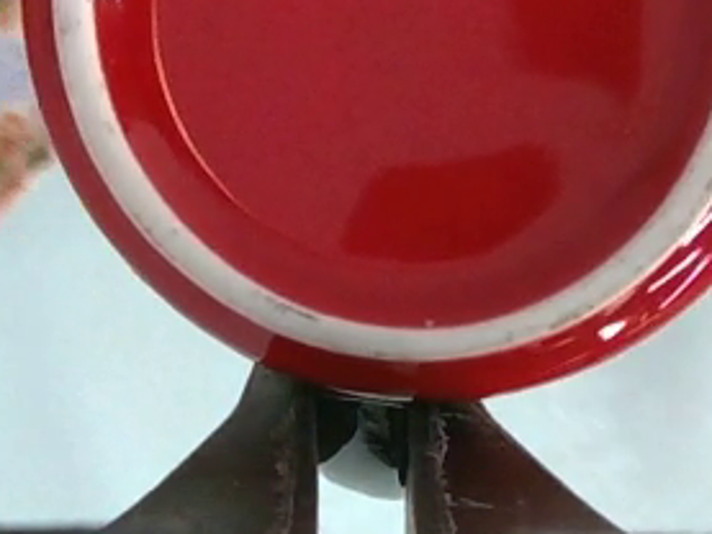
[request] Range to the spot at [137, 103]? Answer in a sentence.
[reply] The camera sees the spot at [137, 103] at a depth of 4.1 in.
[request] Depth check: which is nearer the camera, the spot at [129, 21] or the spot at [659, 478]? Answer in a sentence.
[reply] Of the spot at [129, 21] and the spot at [659, 478], nearest the camera position is the spot at [129, 21].
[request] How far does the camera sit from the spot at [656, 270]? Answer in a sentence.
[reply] From the viewpoint of this photo, the spot at [656, 270] is 3.9 in away.
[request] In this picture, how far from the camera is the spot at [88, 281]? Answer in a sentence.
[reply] Looking through the camera, the spot at [88, 281] is about 11.3 in away.
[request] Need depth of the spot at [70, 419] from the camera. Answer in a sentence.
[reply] Measured from the camera, the spot at [70, 419] is 11.7 in away.
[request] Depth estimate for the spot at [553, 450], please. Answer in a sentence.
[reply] The camera sees the spot at [553, 450] at a depth of 13.2 in.
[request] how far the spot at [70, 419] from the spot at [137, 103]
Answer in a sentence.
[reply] A straight line from the spot at [70, 419] to the spot at [137, 103] would be 8.3 in long.
